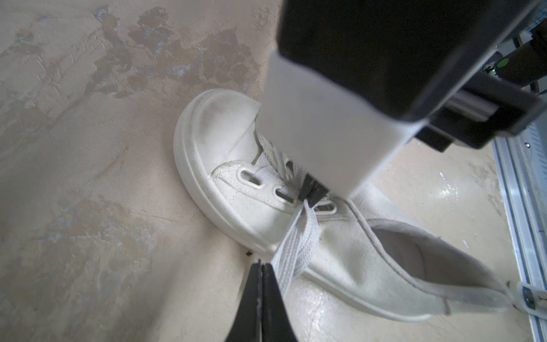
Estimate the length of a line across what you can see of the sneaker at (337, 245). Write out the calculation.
Actual size ≈ 20.7 cm
Opposite edges: (175, 129), (434, 314)
Apparent size = sqrt((434 - 175)^2 + (314 - 129)^2) = 318 px
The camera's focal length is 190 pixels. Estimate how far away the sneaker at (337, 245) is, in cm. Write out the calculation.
Distance from the camera = focal length * actual size / apparent size = 190 * 20.7 / 318 = 12.4 cm
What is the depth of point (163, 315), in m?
0.137
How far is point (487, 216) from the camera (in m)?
0.253
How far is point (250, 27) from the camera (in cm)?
25.6
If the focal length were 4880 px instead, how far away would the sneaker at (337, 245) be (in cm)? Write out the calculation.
Distance from the camera = focal length * actual size / apparent size = 4880 * 20.7 / 318 = 317.7 cm
